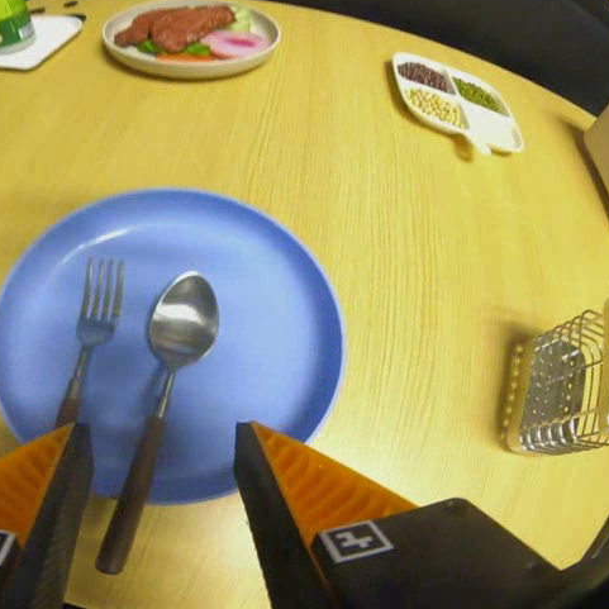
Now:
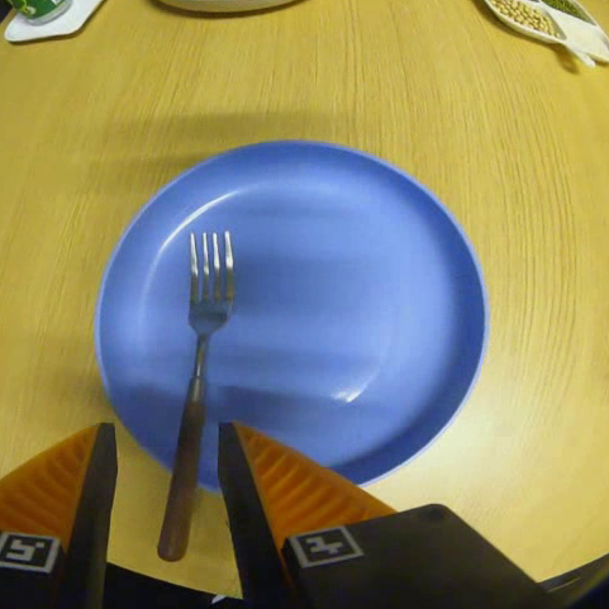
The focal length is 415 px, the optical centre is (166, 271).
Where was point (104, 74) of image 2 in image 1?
[43, 111]
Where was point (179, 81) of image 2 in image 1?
[107, 129]
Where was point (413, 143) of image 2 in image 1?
[298, 208]
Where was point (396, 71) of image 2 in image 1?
[299, 148]
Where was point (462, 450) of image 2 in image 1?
hidden
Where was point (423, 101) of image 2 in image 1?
[316, 175]
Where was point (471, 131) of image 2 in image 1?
[355, 203]
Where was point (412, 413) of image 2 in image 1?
hidden
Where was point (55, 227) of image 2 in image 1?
out of view
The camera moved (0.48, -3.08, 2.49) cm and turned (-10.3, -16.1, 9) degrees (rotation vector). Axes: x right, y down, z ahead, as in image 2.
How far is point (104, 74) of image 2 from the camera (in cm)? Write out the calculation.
In image 1: (43, 111)
Lens distortion: too large to triangulate
Estimated depth ≈ 34.0 cm
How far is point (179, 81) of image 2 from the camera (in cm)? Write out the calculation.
In image 1: (107, 129)
Lens distortion: too large to triangulate
Estimated depth ≈ 30.4 cm
